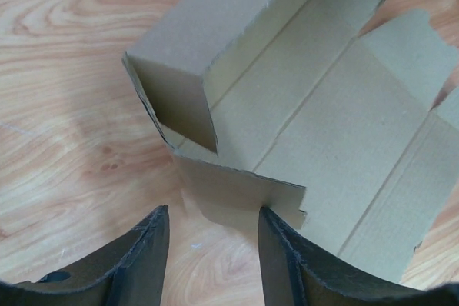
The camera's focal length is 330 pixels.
**Question:** how far sideways is the cardboard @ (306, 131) from the tool tip
**Answer:** 7.0 cm to the right.

**Question:** Approach-axis distance from fingertips to the cardboard, please.
**Answer:** 10.4 cm.

